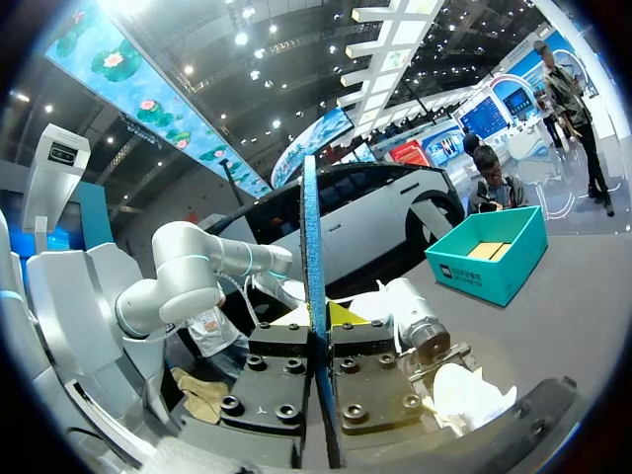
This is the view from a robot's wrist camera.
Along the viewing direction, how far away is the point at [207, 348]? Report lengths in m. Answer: 1.229 metres
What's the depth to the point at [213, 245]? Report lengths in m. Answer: 0.424 metres
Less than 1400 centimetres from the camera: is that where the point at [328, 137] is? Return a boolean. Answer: True
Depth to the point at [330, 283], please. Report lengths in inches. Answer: 104.5 inches
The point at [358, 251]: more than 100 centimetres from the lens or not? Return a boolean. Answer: True
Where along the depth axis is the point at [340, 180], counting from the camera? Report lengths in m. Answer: 2.767 metres
